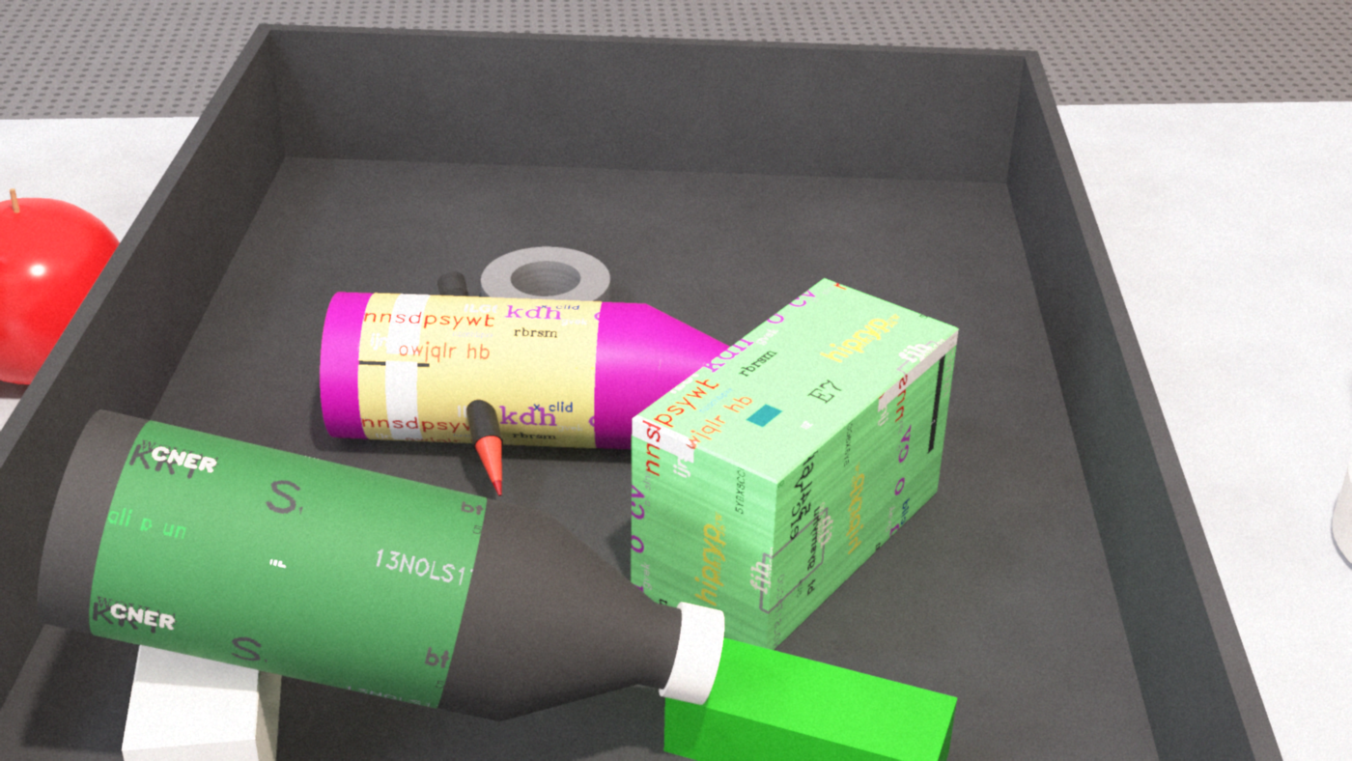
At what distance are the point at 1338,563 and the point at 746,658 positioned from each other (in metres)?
0.249

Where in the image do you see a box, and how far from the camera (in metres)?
[789, 460], 0.570 metres

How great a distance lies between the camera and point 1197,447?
72.0 centimetres

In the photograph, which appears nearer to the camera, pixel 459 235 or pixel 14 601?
pixel 14 601

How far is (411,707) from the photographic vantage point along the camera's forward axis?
1.901 ft

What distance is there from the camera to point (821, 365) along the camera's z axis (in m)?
0.618

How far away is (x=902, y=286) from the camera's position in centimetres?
82.0

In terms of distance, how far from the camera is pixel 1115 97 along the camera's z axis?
2.730 m

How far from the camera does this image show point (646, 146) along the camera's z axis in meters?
0.909

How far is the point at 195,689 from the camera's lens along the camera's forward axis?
523 millimetres

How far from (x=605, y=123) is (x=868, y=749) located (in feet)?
1.495

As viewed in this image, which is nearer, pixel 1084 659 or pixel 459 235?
pixel 1084 659

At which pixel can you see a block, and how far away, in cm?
[806, 714], 54.6 cm

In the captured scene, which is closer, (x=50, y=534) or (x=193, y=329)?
(x=50, y=534)

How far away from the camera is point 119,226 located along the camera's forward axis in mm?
859

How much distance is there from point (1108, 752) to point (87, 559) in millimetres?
328

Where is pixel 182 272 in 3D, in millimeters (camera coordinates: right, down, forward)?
(-215, -47, 751)

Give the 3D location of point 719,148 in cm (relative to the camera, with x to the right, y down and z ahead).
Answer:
(2.3, -12.2, 90.8)

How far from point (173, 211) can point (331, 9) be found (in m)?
2.335
